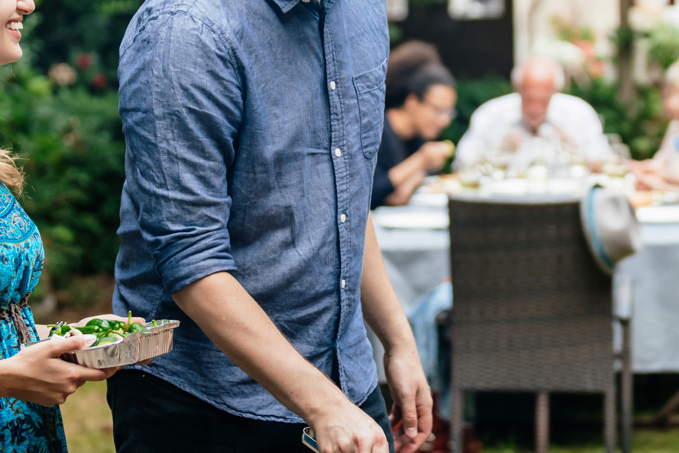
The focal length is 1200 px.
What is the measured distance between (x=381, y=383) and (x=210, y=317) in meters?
2.88

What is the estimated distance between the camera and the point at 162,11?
1.82 metres

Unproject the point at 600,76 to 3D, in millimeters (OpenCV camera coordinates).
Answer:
(2307, -1323, 10438)

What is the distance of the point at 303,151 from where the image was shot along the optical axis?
1927 millimetres

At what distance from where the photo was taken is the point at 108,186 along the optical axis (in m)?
7.72

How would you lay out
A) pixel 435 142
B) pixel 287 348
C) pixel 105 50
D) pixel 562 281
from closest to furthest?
pixel 287 348 → pixel 562 281 → pixel 435 142 → pixel 105 50

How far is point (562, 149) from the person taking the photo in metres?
6.08

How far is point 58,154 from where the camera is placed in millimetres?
7299

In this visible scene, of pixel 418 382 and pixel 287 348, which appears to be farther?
pixel 418 382

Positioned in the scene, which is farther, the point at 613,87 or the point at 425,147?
the point at 613,87

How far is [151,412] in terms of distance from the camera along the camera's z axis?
1978 mm

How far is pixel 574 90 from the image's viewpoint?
9.88m

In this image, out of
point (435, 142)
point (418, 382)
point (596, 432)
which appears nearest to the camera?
point (418, 382)

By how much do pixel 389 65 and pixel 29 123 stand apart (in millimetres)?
2858

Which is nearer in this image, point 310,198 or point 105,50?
point 310,198

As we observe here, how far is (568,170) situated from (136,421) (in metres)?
4.00

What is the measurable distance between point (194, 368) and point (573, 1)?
12.8m

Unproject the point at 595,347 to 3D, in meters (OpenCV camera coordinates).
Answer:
(0.95, 0.45, 4.46)

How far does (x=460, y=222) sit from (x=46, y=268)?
355cm

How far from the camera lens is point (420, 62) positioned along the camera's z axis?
5847 millimetres

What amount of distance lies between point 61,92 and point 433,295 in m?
4.55

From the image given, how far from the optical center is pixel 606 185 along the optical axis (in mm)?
5276

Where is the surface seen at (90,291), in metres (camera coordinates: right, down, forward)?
(-1.50, 0.38, 7.56)
